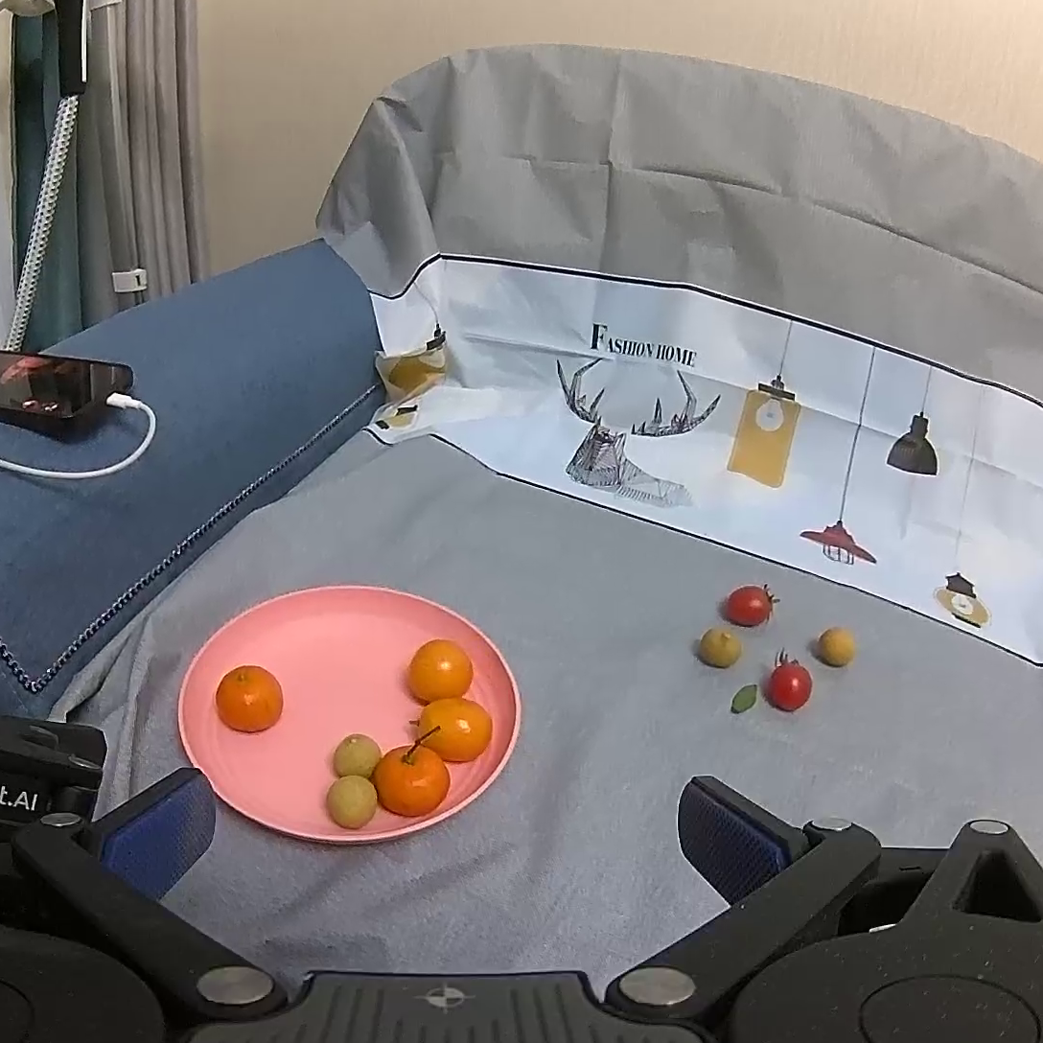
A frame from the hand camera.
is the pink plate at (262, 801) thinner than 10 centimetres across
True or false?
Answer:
False.
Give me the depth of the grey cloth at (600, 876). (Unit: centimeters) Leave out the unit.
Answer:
35.4
